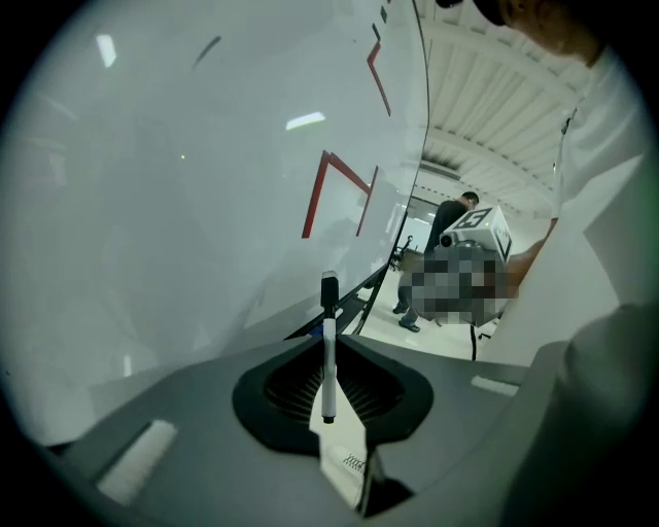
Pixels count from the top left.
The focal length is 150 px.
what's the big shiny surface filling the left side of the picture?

a whiteboard

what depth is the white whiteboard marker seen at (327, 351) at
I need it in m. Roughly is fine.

Approx. 0.11m.

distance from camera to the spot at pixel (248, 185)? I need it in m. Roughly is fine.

Approx. 0.08m.

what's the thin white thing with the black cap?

a whiteboard marker

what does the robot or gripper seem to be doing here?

It seems to be using a marker at a whiteboard with red lines on it.

